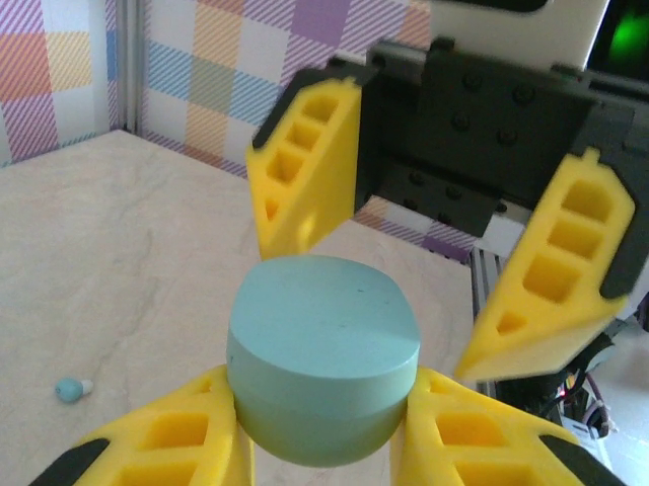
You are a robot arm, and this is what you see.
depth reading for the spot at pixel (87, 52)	26 inches
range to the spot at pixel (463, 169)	6 inches
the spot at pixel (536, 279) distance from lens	4 inches
